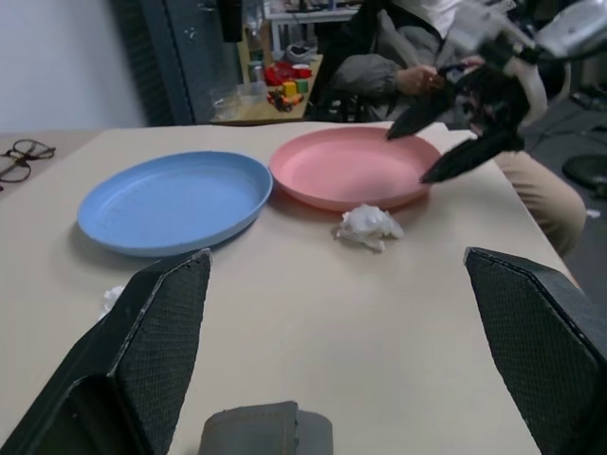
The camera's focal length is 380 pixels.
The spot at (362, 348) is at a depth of 23.6 cm.
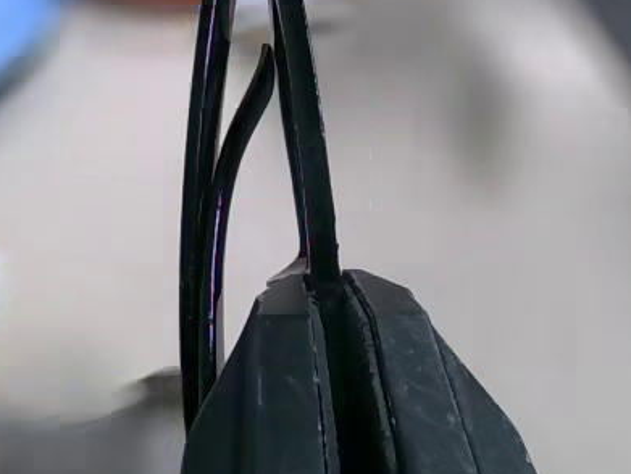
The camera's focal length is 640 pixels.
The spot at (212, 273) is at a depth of 11.1 cm.
